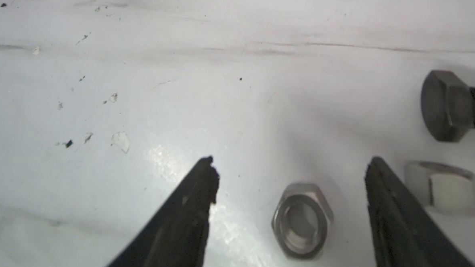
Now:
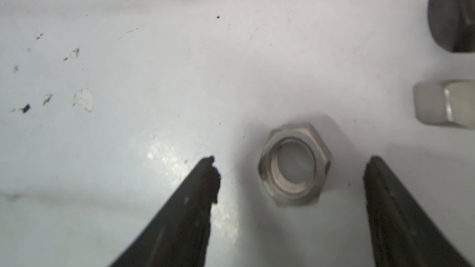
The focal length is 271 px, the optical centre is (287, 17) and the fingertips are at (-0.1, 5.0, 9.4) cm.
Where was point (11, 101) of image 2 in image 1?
[55, 135]
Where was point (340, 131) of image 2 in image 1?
[342, 194]
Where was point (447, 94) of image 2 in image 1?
[431, 181]
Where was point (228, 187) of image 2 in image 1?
[243, 233]
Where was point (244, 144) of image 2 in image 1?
[259, 196]
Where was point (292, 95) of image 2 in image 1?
[302, 157]
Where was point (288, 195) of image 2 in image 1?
[297, 250]
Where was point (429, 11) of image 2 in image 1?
[422, 98]
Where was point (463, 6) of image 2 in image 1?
[447, 109]
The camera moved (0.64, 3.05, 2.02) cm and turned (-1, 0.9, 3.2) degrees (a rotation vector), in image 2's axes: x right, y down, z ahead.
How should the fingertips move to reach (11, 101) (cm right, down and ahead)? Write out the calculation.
Same point in image 1: (55, 135)
Lens distortion: small
Without the rotation = (55, 135) rotated by (1, -0.9, -3.2) degrees = (56, 144)
Parallax in x = 56 - 11 = 45 px
Pixels from centre = 56 - 287 = -231 px
Depth = (focal length * move right - pixels from centre * move ahead) / parallax = (271 * 0.64 - (-231) * 2.02) / 45 = (173.44 - (-466.62)) / 45 = 640.06 / 45 = 14.2 cm
Right of the camera: about -14.5 cm
Down from the camera: about 4.2 cm
From the fingertips = (right, down, depth) - fingertips = (-14.5, 4.2, 14.2) - (-0.1, 5.0, 9.4) = (-14.4, -0.8, 4.8) cm
Between the fingers? no
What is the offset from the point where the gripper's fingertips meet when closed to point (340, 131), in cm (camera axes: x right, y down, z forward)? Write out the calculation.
Same point in image 1: (342, 194)
Lens distortion: small, but non-square pixels can throw off triangulation
Depth by eye: about 10.4 cm
Right of the camera: about 2.1 cm
Down from the camera: about 4.1 cm
From the fingertips = (right, down, depth) - fingertips = (2.1, 4.1, 10.4) - (-0.1, 5.0, 9.4) = (2.2, -0.9, 1.0) cm
Between the fingers? maybe
